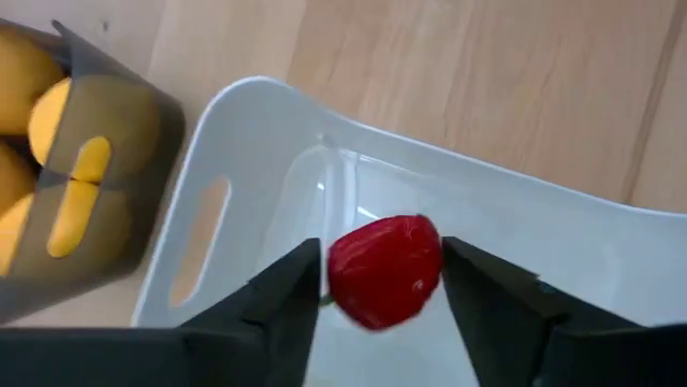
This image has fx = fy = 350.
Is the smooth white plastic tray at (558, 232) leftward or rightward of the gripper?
right

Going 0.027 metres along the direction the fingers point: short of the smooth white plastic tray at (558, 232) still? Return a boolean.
True

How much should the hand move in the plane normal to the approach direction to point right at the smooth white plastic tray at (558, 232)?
Right 0.099 metres, then down 0.023 metres

